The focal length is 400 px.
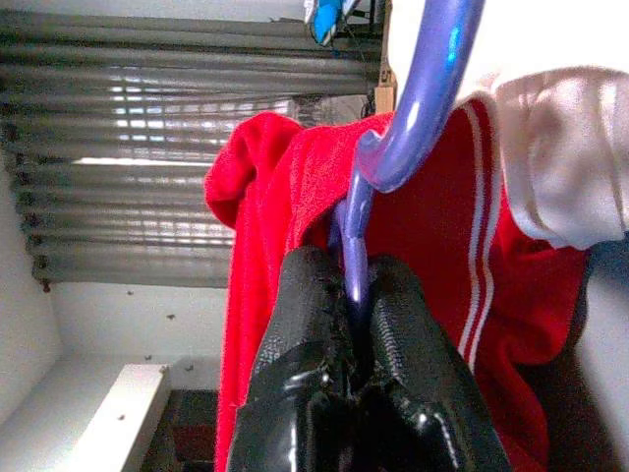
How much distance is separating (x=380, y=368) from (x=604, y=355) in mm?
154

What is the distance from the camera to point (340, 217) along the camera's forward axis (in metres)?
0.09

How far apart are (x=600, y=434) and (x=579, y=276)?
6.5 cm

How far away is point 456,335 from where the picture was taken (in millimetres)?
149

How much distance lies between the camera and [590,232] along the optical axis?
0.14 meters

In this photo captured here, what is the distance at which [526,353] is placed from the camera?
0.602 ft

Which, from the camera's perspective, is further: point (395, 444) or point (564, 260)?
point (564, 260)

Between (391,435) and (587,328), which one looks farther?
(587,328)

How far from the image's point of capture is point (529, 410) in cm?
17.7

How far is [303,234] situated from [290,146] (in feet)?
0.18

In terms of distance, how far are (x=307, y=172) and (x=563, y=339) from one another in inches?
5.70

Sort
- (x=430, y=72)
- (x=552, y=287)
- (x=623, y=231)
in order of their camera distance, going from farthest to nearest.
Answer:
(x=552, y=287) → (x=623, y=231) → (x=430, y=72)

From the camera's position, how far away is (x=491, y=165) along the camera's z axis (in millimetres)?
122

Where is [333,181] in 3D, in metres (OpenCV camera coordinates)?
(0.005, -0.012, 0.095)

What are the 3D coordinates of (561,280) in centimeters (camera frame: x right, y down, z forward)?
(11.0, 2.2, 17.5)

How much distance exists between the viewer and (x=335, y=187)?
0.09 metres

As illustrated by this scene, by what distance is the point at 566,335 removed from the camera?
0.579 feet

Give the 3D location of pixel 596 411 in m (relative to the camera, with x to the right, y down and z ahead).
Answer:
(0.119, 0.076, 0.167)

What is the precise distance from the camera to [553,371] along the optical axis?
0.19 m

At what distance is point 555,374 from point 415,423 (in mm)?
174

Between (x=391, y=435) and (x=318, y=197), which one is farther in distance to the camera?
(x=318, y=197)

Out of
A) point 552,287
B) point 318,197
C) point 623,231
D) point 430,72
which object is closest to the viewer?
point 430,72

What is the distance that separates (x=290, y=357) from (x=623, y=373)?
0.529ft
